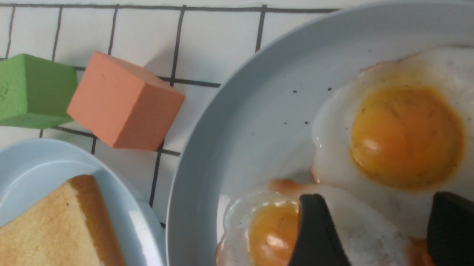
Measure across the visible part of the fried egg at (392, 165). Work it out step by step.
Actual size ≈ 6.8 cm
Endpoints: (392, 61), (392, 222)
Size in the image = 222 - 61 = 161 px
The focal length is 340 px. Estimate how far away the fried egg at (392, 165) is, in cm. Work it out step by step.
Depth = focal length * actual size / size in the image = 340 * 6.8 / 161 = 14.4 cm
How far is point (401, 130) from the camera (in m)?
0.132
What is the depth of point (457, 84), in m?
0.134
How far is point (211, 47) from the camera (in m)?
0.190
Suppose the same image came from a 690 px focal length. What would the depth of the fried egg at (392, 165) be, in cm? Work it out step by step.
Depth = focal length * actual size / size in the image = 690 * 6.8 / 161 = 29.1 cm
